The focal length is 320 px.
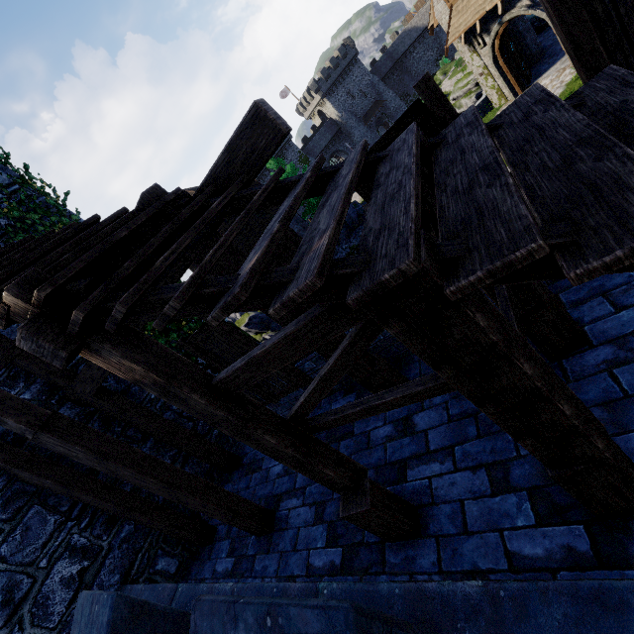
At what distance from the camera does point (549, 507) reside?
256cm

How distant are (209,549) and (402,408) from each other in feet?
15.6

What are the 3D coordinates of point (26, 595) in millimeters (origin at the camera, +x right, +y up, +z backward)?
(-4360, -4182, -4754)

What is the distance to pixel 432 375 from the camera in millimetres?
2133

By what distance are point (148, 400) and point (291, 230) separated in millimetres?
5430

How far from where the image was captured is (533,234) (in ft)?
3.34

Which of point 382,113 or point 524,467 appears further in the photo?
point 382,113

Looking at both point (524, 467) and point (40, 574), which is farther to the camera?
point (40, 574)

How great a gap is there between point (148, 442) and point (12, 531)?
2204mm

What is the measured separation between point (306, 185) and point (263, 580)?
204 inches

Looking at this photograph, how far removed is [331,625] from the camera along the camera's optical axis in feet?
3.89

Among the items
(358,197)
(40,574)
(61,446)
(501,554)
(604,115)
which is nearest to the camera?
(604,115)

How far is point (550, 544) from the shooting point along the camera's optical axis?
95.0 inches

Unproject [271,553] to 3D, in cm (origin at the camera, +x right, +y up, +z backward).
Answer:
(-66, -345, -462)

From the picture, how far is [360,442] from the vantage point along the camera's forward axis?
462cm

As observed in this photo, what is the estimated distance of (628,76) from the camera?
68.5 inches

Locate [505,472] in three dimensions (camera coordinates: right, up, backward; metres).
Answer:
(1.76, -1.45, -2.96)

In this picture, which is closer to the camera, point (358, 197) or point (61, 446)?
point (61, 446)

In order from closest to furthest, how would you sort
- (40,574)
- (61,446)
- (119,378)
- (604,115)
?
(604,115) < (61,446) < (40,574) < (119,378)

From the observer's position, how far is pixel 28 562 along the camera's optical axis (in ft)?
16.1

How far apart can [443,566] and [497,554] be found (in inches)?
20.7

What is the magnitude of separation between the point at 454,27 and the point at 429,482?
22.9 metres

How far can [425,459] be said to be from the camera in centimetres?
367
